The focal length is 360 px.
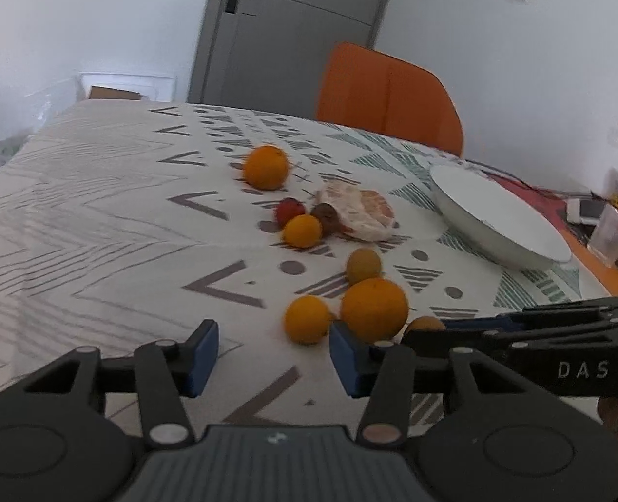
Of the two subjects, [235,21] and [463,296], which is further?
[235,21]

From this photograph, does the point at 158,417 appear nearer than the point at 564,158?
Yes

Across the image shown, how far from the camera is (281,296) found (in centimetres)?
21.3

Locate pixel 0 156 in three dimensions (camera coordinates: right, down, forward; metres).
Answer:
(-1.272, -0.391, 1.065)

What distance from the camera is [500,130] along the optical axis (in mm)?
1067

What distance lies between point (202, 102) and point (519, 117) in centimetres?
135.8

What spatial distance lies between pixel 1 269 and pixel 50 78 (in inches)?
64.52

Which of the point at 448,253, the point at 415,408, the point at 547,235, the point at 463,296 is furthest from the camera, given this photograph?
the point at 547,235

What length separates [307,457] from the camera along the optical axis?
0.178 feet

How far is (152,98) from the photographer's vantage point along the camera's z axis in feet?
4.739

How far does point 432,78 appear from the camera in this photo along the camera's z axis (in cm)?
91.9

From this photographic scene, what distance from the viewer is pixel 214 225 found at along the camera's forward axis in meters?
0.248

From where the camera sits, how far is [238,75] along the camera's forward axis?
1548 mm

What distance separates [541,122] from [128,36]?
5.403 feet

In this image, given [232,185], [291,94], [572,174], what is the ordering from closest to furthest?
1. [232,185]
2. [572,174]
3. [291,94]

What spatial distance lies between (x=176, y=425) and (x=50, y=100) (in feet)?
5.290

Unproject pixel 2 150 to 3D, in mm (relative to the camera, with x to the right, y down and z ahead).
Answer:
(-1283, -422, 1081)

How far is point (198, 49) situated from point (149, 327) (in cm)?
161.7

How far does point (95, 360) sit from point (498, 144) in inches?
50.59

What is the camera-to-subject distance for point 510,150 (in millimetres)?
1038

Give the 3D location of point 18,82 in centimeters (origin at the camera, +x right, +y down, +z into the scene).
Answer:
(-130.5, -77.3, 112.1)

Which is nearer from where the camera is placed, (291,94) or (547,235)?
(547,235)

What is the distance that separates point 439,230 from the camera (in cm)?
35.8
